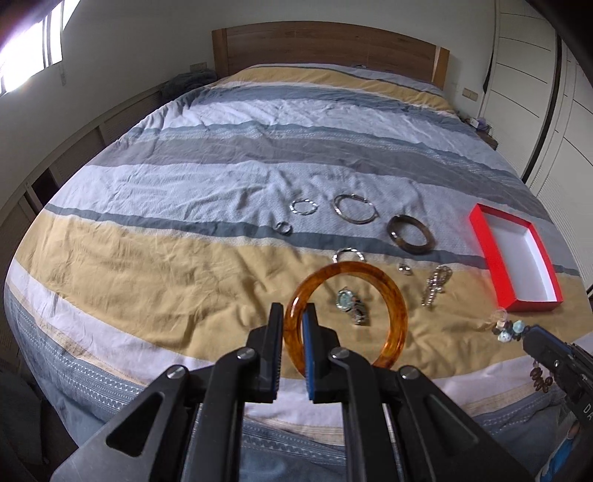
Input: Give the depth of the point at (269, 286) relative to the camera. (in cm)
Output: Around 26.1 cm.
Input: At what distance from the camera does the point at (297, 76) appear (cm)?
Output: The point at (297, 76) sits about 107.0 cm away.
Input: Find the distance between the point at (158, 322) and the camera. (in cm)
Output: The point at (158, 322) sits about 22.7 cm away.
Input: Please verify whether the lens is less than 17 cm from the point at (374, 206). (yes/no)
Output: no
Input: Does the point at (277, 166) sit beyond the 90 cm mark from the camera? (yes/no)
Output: no
